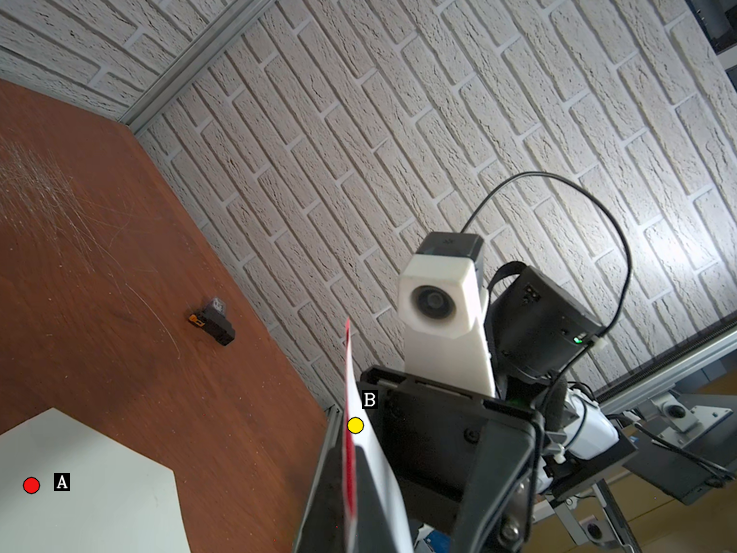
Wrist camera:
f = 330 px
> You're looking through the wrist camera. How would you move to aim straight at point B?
Right by 0.3cm; up by 1.0cm.
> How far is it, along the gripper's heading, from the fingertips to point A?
9.4cm.
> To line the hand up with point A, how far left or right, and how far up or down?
Left by 23.4cm; down by 15.4cm.
